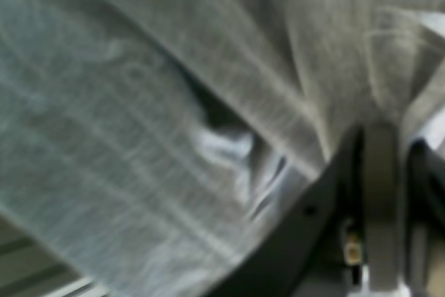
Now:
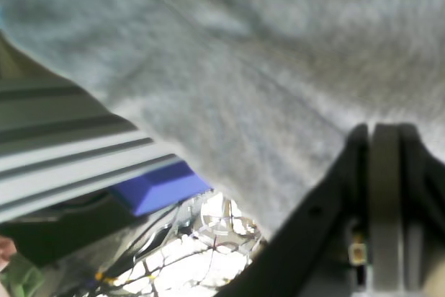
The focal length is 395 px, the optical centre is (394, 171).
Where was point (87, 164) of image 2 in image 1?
out of view
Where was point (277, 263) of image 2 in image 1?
on the gripper
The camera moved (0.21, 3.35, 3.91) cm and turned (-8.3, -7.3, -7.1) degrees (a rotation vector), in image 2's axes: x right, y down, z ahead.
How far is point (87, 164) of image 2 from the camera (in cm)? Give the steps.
In image 1: out of view, so can't triangulate
Estimated depth ≈ 25.7 cm
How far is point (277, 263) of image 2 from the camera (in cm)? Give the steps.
In image 1: it moves with the camera, so can't triangulate
Estimated depth ≈ 7.0 cm
